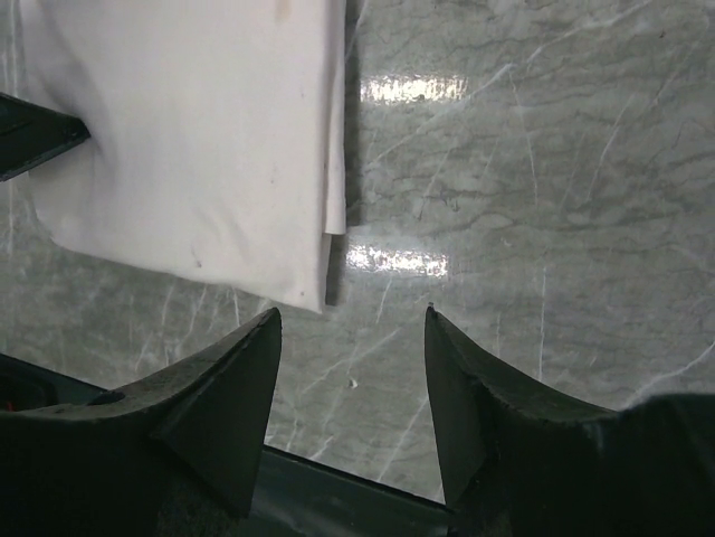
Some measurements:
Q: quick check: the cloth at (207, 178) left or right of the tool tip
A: left
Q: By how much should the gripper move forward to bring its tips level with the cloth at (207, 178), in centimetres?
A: 13.7
